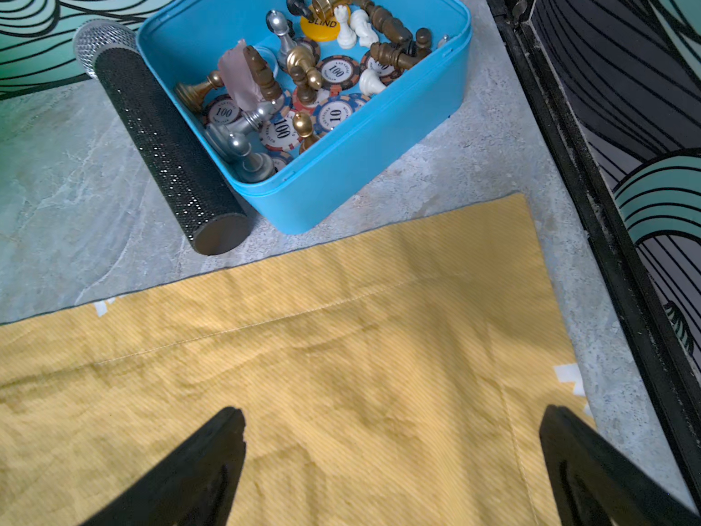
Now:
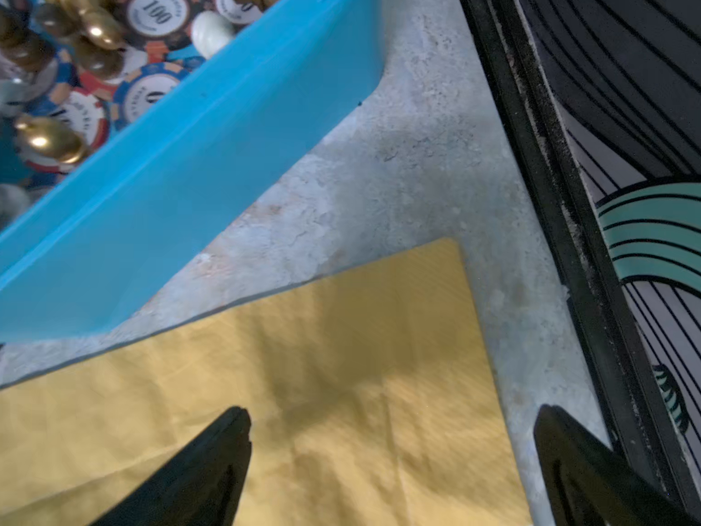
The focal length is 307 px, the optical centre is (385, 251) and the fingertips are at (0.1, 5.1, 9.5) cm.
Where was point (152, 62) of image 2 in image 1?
[333, 95]
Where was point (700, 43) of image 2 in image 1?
[659, 74]
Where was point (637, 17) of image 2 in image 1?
[624, 64]
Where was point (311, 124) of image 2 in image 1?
[423, 126]
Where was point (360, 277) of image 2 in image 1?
[462, 214]
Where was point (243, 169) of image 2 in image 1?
[389, 142]
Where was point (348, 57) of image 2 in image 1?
[449, 86]
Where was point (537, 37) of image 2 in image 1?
[564, 83]
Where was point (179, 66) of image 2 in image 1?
[348, 97]
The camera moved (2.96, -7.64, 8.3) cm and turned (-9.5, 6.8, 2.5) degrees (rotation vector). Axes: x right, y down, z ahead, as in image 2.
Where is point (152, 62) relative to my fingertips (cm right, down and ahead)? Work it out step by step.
In image 1: (333, 95)
Lens distortion: small
Without the rotation = (333, 95) rotated by (9.5, -6.8, -2.5) degrees = (277, 22)
Disparity in x = 277 - 152 = 125 px
Pixels from centre = 277 - 385 = -108 px
Depth = (focal length * move right - pixels from centre * move ahead) / disparity = (307 * 2.96 - (-108) * 8.3) / 125 = (908.72 - (-896.4)) / 125 = 1805.12 / 125 = 14.4 cm
Right of the camera ≈ -11.0 cm
Down from the camera ≈ -8.3 cm
Offset = (right, down, depth) - fingertips = (-11.0, -8.3, 14.4) - (0.1, 5.1, 9.5) = (-11.1, -13.4, 4.9) cm
If I closed now, would that point be between the fingertips? no
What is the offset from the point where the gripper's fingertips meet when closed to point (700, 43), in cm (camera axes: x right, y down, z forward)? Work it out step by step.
In image 1: (659, 74)
Lens distortion: small
Without the rotation = (659, 74) rotated by (9.5, -6.8, -2.5) degrees = (617, 9)
Disparity in x = 617 - 700 = -83 px
Pixels from centre = 617 - 385 = 232 px
Depth = (focal length * move right - pixels from centre * move ahead) / disparity = (307 * 2.96 - 232 * 8.3) / (-83) = (908.72 - 1925.6) / (-83) = -1016.88 / (-83) = 12.3 cm
Right of the camera ≈ 12.7 cm
Down from the camera ≈ -7.9 cm
Offset = (right, down, depth) - fingertips = (12.7, -7.9, 12.3) - (0.1, 5.1, 9.5) = (12.6, -13.0, 2.8) cm
If I closed now, would that point be between the fingertips? no
